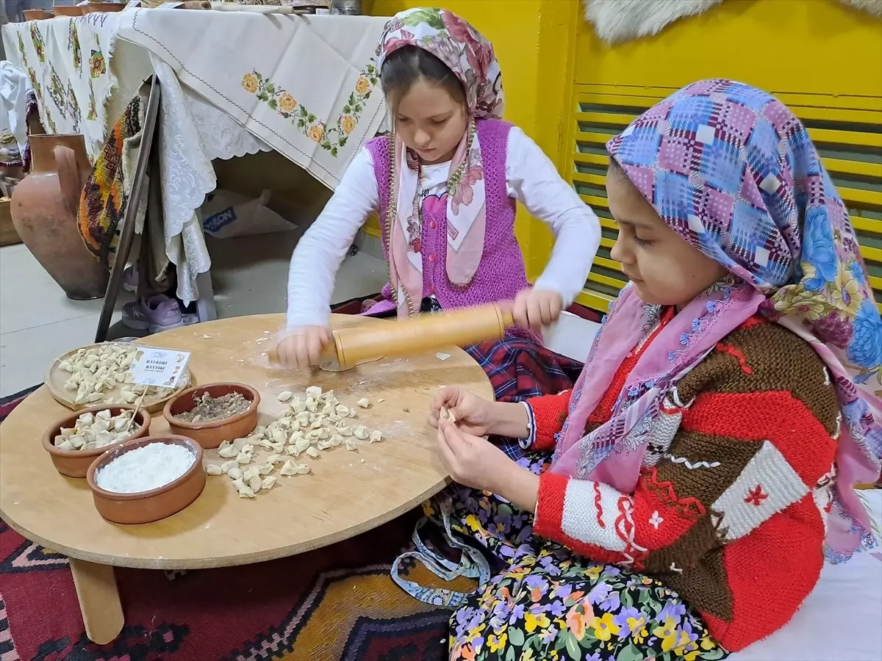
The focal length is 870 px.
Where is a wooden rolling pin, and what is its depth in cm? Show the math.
Location: (415, 335)
Opposite edges: (276, 358), (511, 317)
Size in pixels = √((511 − 276)² + (358 − 317)²) = 239 px
True size ≈ 36.1 cm
Distance from the camera = focal length × true size / size in pixels = 870 × 36.1 / 239 = 131.4 cm
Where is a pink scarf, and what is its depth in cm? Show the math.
Location: (462, 164)
Opposite edges: (414, 312), (451, 13)
Size in pixels = √((451 − 414)² + (312 − 13)²) = 301 px
True size ≈ 54.0 cm
Distance from the camera = focal length × true size / size in pixels = 870 × 54.0 / 301 = 156.1 cm
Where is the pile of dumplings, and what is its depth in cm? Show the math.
Location: (292, 441)
Opposite edges: (209, 474), (370, 402)
Size in pixels = √((370 − 209)² + (474 − 402)²) = 176 px
True size ≈ 24.8 cm
Distance from the camera = focal length × true size / size in pixels = 870 × 24.8 / 176 = 122.6 cm
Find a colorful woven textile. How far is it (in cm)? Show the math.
Location: (109, 188)
Opposite edges: (94, 255), (137, 96)
Size in pixels = √((137 − 94)² + (255 − 96)²) = 165 px
True size ≈ 42.2 cm
Distance from the camera = focal length × true size / size in pixels = 870 × 42.2 / 165 = 222.5 cm
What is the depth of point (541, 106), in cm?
230.6
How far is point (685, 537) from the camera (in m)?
1.039
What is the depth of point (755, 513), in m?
1.024
